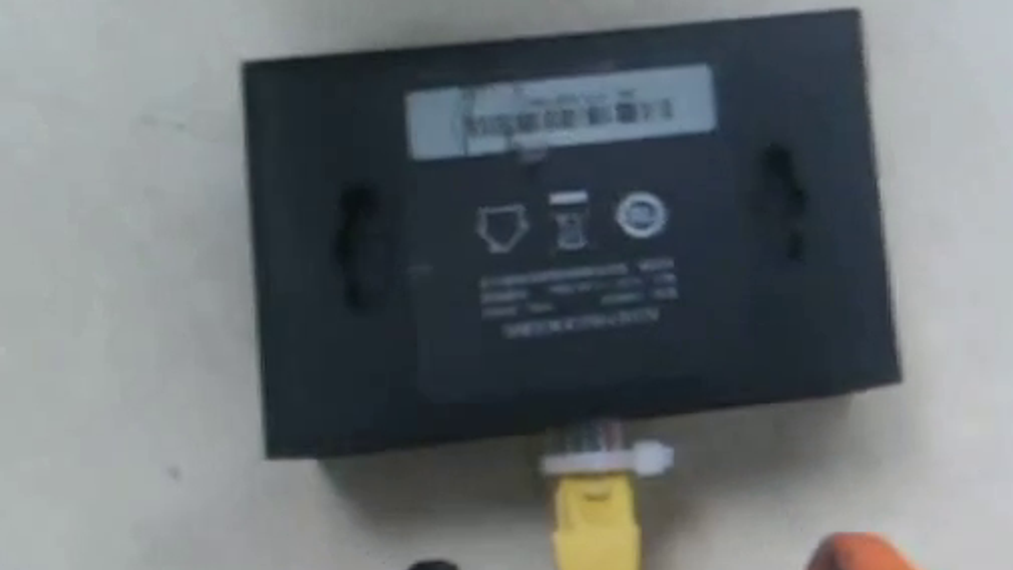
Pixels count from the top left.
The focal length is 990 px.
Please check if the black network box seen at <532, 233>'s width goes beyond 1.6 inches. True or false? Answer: true
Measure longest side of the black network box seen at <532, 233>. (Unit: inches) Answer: about 3 inches
